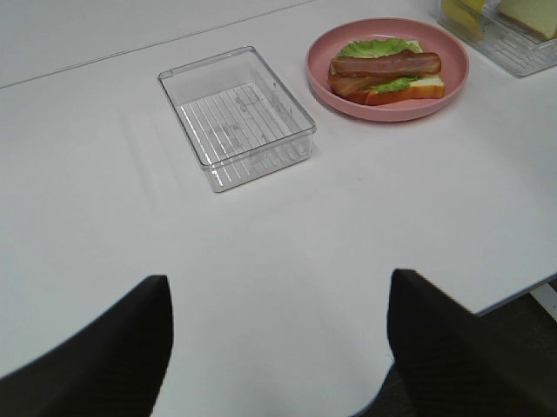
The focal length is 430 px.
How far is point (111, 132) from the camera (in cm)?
55.4
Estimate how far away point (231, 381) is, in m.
0.34
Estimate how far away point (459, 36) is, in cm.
64.8
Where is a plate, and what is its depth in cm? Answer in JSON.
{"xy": [433, 39], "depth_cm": 60.3}
